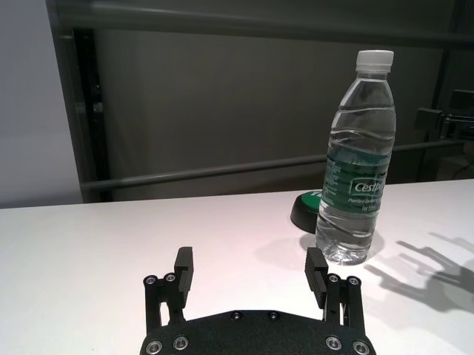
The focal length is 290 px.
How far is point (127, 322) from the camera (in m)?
0.241
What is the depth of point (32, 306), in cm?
25.6
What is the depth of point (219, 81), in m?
0.855
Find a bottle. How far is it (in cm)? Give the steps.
Pixel: (363, 129)
Opposite edges: (338, 263), (378, 50)
Span in pixels = sqrt((378 - 338)**2 + (263 - 50)**2) = 217 px
True span ~ 21.6 cm
Depth = focal length * true span / span in pixels = 290 * 21.6 / 217 = 28.9 cm
